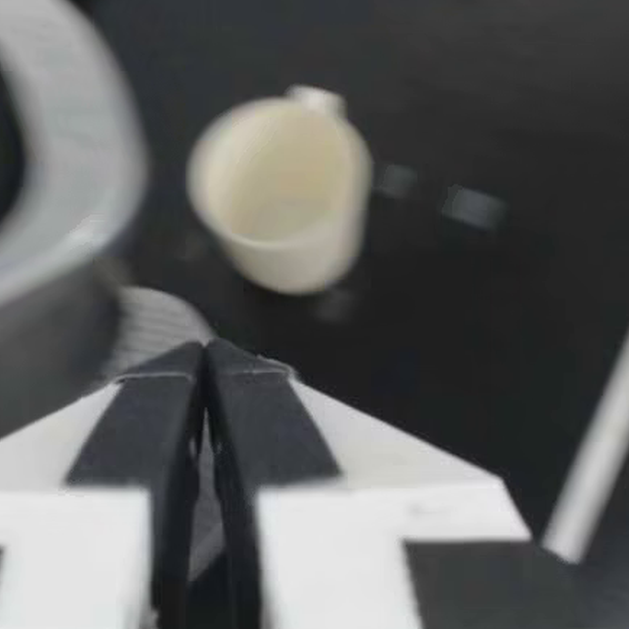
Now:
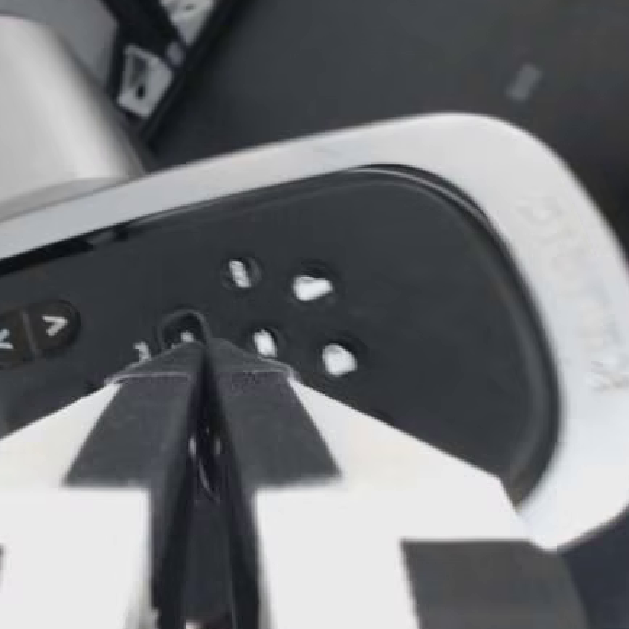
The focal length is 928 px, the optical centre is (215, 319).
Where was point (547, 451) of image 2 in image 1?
[28, 199]
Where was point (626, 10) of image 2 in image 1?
[335, 61]
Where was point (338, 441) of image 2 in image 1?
on the gripper
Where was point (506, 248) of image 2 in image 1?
[3, 55]
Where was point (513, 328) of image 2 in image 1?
[0, 107]
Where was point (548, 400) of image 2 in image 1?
[30, 159]
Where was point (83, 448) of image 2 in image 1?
on the gripper
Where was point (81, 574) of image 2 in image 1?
on the gripper
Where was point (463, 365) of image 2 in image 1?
out of view
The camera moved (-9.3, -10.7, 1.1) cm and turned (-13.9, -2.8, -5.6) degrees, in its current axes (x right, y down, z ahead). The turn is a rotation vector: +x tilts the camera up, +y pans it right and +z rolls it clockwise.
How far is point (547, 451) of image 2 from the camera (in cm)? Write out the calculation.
Match in image 1: (28, 199)
Lens distortion: small
With the camera's turn undone = (28, 199) rotated by (13.9, 2.8, 5.6) degrees = (89, -57)
Shift in y = -57 - 451 = -508 px
Pixels from centre = -57 - 319 = -376 px
Depth = (focal length * move down - pixels from centre * move ahead) / shift = (928 * (-10.7) - (-376) * 1.1) / (-508) = (-9929.6 - (-413.6)) / (-508) = -9516 / (-508) = 18.7 cm
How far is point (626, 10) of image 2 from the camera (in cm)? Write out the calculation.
Match in image 1: (335, 61)
Lens distortion: small
With the camera's turn undone = (335, 61) rotated by (13.9, 2.8, 5.6) degrees = (436, -190)
Shift in y = -190 - 10 = -200 px
Pixels from centre = -190 - 319 = -509 px
Depth = (focal length * move down - pixels from centre * move ahead) / shift = (928 * (-10.7) - (-509) * 1.1) / (-200) = (-9929.6 - (-559.9)) / (-200) = -9369.7 / (-200) = 46.8 cm
